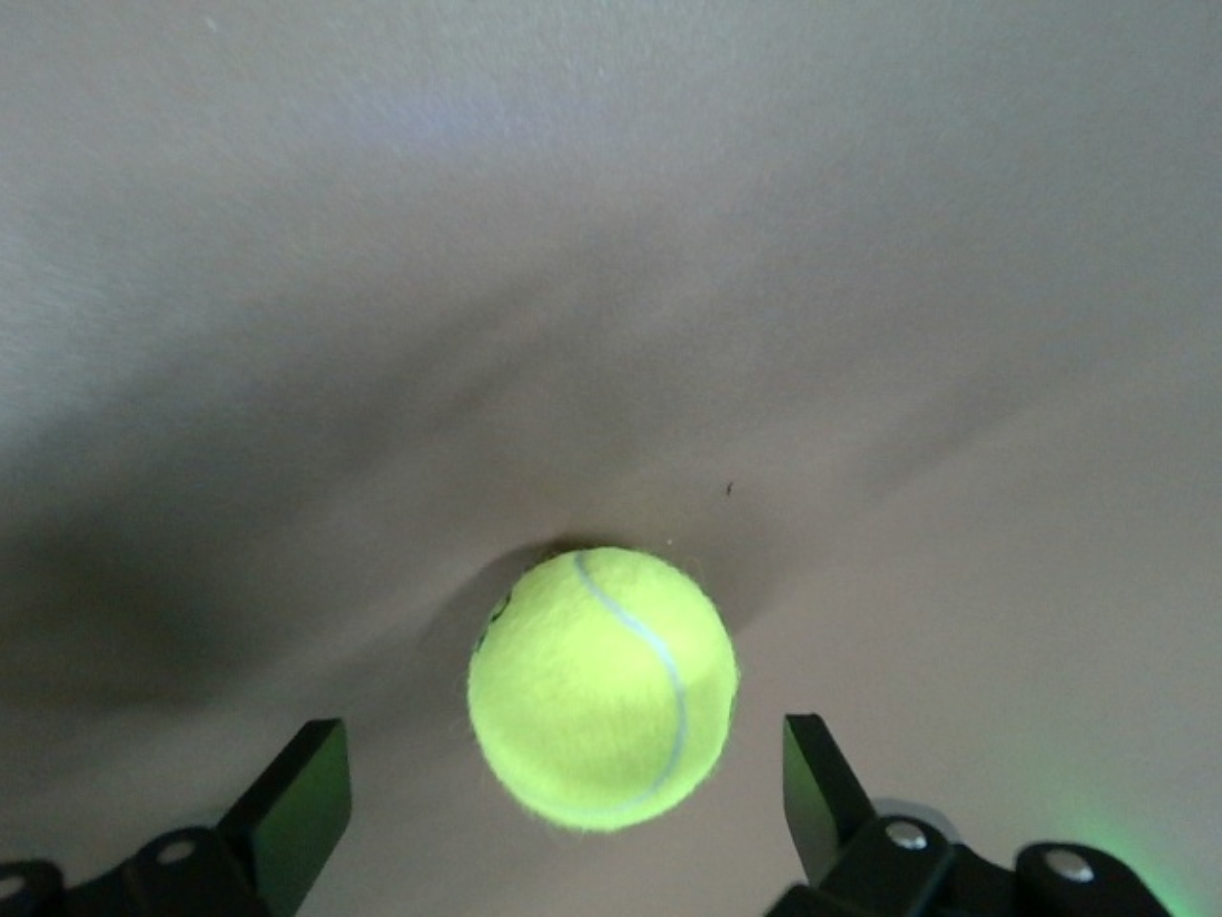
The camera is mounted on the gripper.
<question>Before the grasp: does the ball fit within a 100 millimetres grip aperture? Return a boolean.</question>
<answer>True</answer>
